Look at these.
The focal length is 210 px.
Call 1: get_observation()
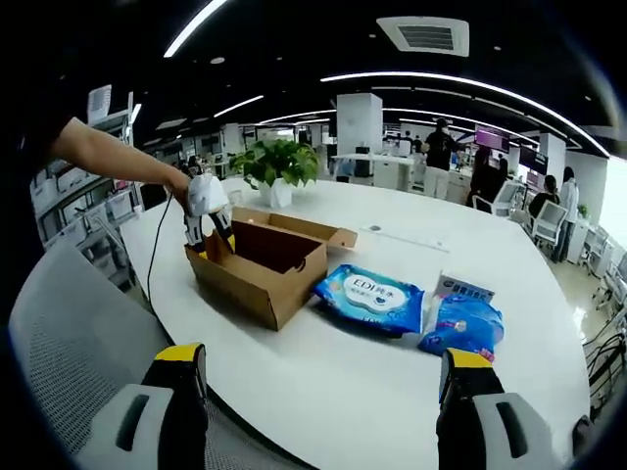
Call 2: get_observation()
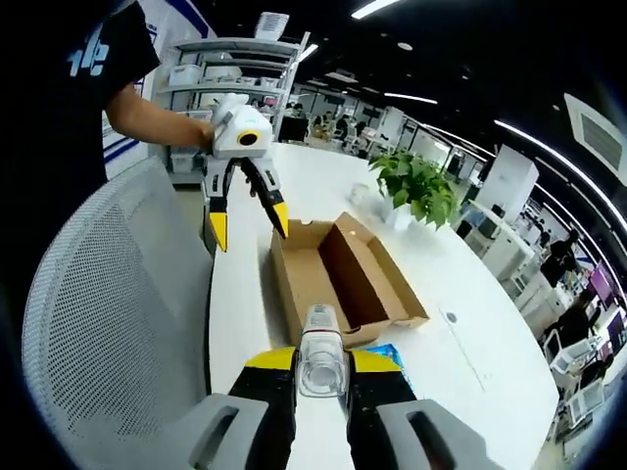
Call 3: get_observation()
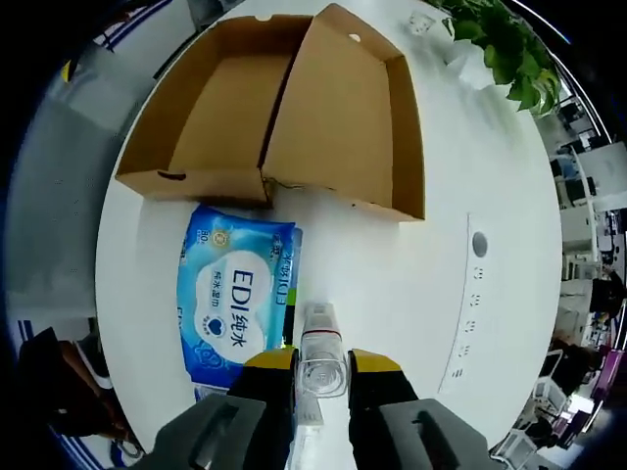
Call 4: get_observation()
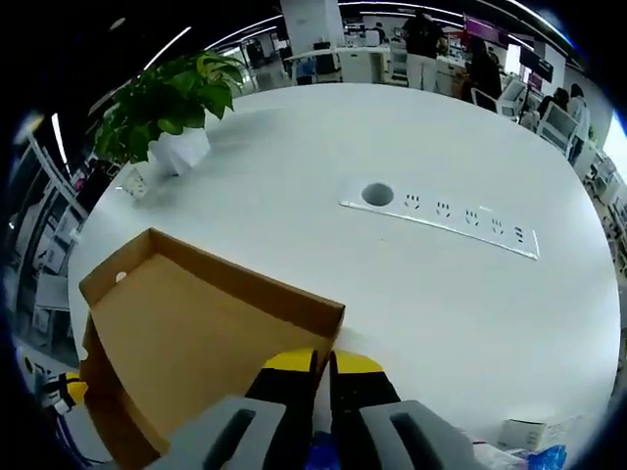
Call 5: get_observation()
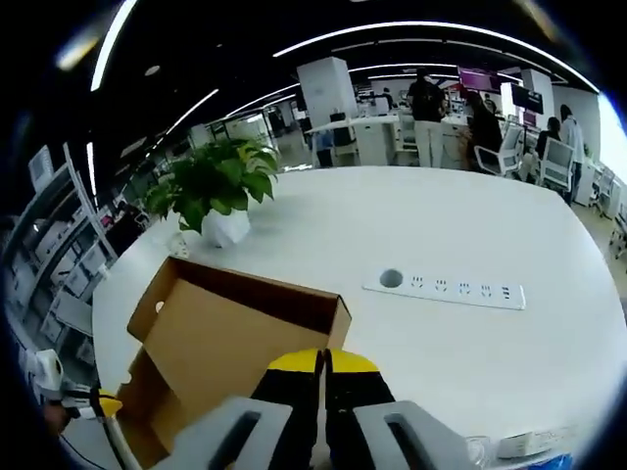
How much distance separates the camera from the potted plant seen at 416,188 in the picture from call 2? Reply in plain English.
Roughly 25.7 inches.
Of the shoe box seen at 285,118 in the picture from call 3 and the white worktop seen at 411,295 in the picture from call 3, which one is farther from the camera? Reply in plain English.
The white worktop, it's more distant.
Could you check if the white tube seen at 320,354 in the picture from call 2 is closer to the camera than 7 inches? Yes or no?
yes
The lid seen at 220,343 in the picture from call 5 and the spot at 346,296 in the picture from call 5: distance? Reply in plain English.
Roughly 8.3 inches.
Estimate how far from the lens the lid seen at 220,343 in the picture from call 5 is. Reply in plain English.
Approximately 7.2 inches.
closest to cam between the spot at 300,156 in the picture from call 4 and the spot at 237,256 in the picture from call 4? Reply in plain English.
The nearer one is the spot at 237,256 in the picture from call 4.
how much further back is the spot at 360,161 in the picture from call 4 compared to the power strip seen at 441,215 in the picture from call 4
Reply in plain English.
Looks like 2.9 inches.
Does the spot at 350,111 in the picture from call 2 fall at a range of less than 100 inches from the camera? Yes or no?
no
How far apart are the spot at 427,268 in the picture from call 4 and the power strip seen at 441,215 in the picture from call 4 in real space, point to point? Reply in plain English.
~3.1 inches
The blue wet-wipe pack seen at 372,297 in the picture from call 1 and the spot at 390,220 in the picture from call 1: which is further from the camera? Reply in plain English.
The spot at 390,220 in the picture from call 1, by depth.
